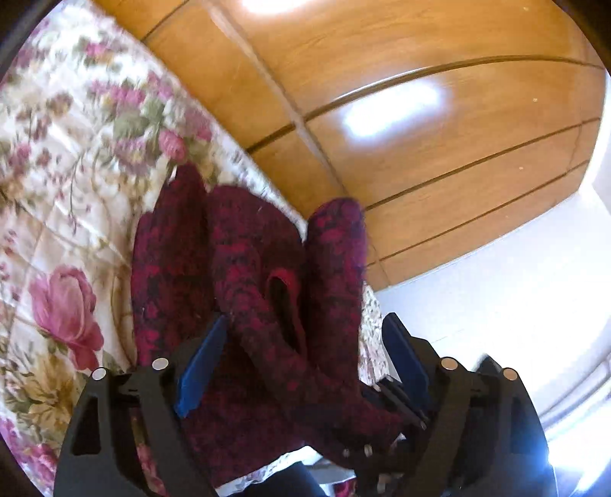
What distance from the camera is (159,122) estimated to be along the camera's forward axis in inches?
9.23

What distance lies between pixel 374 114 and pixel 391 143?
11.3cm

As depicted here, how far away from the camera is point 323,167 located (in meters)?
0.611

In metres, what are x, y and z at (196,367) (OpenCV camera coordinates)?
(-0.041, 0.043, 0.074)

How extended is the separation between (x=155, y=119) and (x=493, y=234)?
1.486 meters

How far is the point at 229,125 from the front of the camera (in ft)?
1.506

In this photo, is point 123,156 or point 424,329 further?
point 424,329

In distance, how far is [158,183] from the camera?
0.218m

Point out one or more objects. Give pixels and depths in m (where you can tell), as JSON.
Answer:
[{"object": "white wall", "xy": [496, 298], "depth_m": 0.974}, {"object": "flowered bedspread", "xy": [57, 213]}]

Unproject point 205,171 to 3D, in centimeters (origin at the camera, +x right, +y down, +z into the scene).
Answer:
(-14.6, -12.1, 30.7)

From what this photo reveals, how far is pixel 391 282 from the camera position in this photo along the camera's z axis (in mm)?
1299

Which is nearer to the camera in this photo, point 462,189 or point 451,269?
point 462,189

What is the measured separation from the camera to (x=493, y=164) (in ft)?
2.056

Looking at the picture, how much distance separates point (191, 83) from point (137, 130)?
0.262 metres

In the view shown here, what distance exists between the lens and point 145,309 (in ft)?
0.425

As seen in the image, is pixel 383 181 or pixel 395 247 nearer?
pixel 383 181

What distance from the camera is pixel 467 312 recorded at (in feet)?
3.495

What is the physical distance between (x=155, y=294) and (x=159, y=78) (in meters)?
0.366
